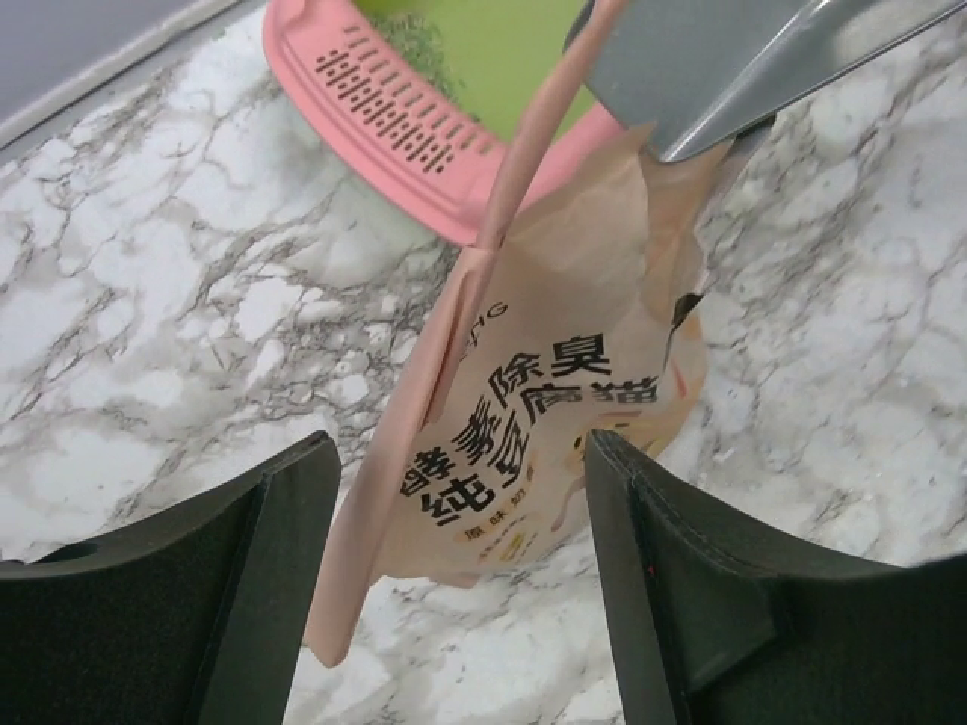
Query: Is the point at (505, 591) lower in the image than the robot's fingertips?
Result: yes
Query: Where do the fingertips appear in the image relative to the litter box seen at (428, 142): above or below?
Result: below
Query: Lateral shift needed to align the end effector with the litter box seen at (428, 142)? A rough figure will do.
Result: 3 centimetres left
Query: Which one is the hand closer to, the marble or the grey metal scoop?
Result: the grey metal scoop
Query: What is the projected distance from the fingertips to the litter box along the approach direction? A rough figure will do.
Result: 27 centimetres
